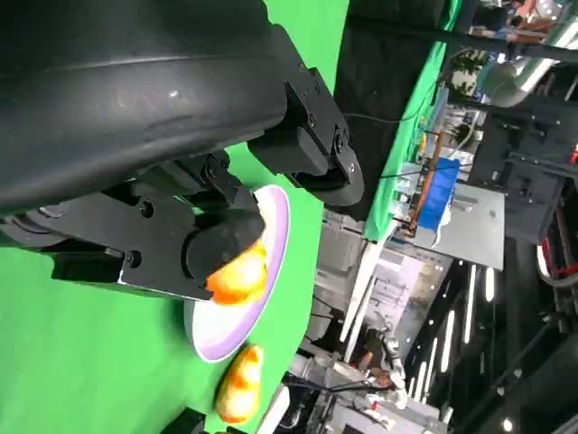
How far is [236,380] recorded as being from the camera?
0.46m

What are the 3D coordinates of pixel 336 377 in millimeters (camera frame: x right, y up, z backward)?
(345, -1292, -2871)

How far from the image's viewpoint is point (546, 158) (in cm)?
220.7

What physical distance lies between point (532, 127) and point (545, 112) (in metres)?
0.11

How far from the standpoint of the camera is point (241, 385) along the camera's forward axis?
1.519ft

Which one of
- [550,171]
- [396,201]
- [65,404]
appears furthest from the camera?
[550,171]

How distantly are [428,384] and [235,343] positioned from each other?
660.7cm

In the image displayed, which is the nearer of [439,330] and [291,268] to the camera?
[291,268]

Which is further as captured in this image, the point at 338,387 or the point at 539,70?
the point at 338,387

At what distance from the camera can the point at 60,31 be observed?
5.3cm

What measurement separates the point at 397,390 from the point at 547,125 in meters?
2.02

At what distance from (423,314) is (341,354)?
157.12 inches

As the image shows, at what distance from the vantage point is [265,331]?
59.5cm

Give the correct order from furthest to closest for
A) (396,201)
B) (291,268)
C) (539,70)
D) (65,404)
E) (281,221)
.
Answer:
1. (539,70)
2. (396,201)
3. (291,268)
4. (281,221)
5. (65,404)

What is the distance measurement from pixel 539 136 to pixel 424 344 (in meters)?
5.07

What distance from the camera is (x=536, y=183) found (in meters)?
2.22

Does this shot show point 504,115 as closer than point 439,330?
Yes

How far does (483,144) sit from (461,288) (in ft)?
15.26

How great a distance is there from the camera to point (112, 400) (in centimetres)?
26.9

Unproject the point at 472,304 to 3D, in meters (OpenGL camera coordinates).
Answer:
(3.119, -1.501, -6.165)

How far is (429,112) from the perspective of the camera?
124.9 centimetres

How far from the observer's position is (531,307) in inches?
207.92

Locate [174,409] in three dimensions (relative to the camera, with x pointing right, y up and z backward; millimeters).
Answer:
(-125, -202, -372)
